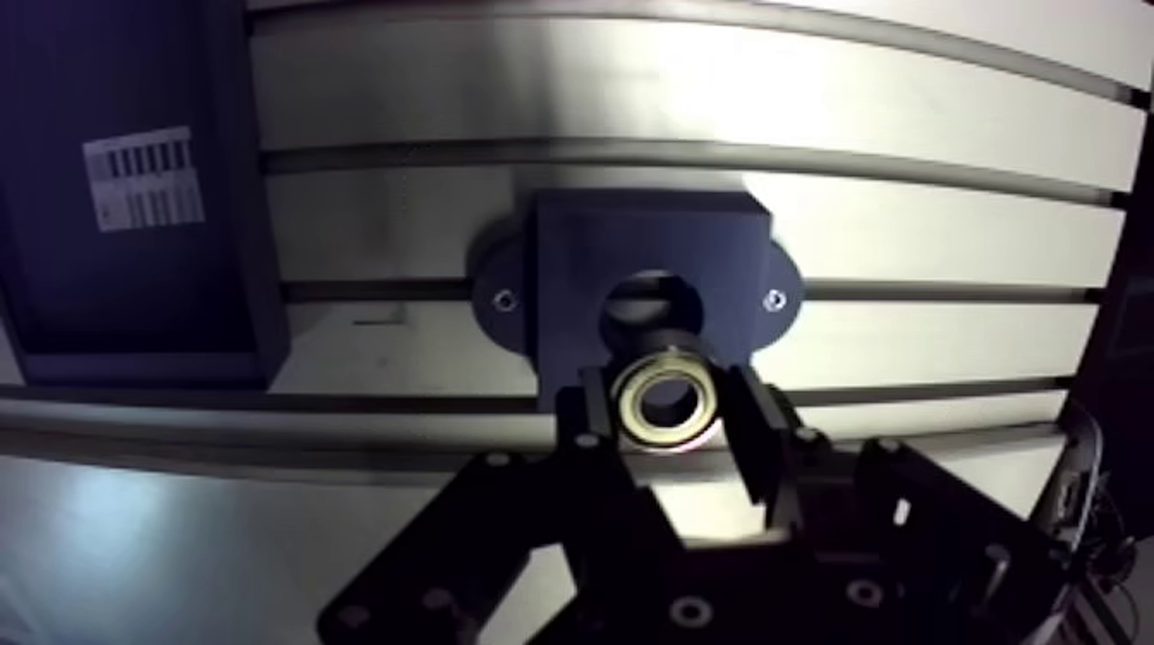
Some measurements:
camera-nearest of the dark shallow box and the silver bearing at (667, 426)	silver bearing
width (the silver bearing at (667, 426)) (centimeters)	3
the white label camera depth (centimeters)	20
